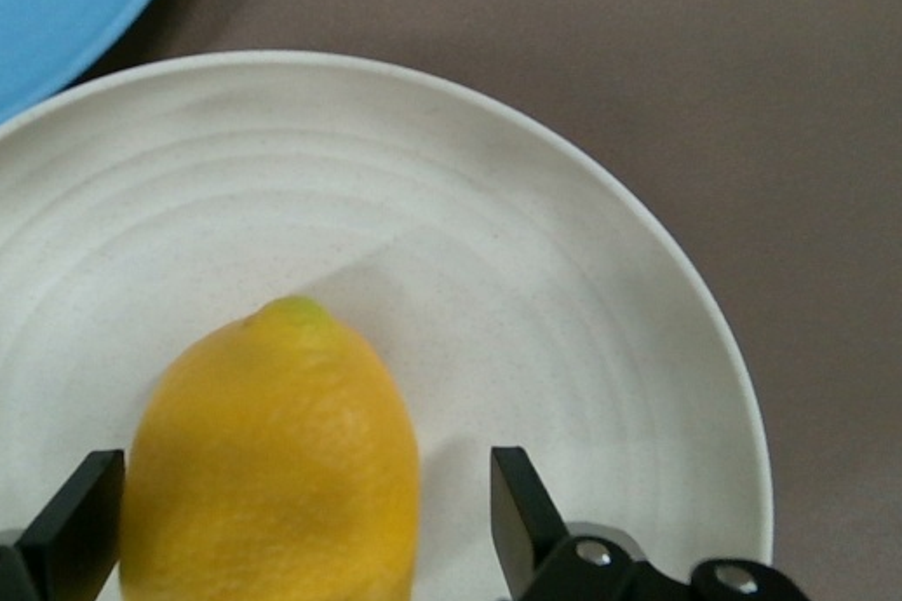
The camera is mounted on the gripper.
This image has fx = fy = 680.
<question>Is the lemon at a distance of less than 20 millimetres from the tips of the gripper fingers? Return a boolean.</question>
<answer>false</answer>
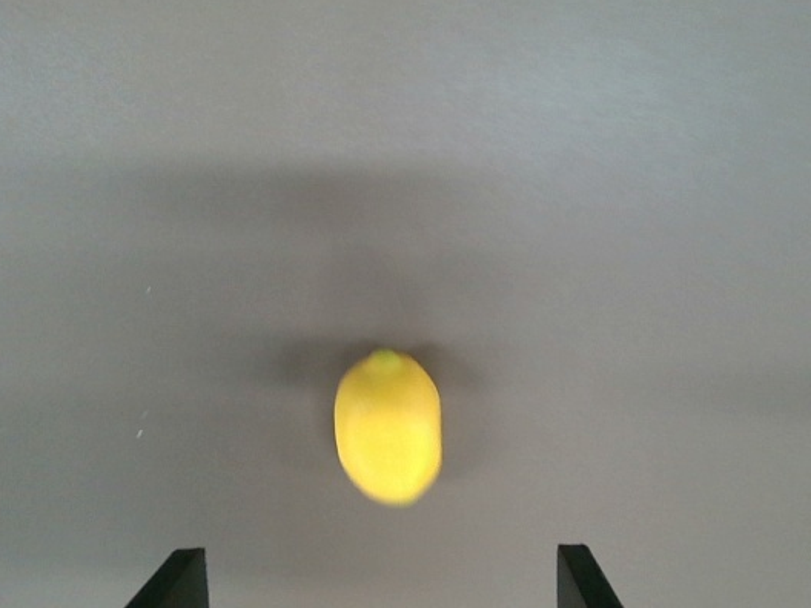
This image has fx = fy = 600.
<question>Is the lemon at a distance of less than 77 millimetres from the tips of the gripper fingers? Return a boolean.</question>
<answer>false</answer>
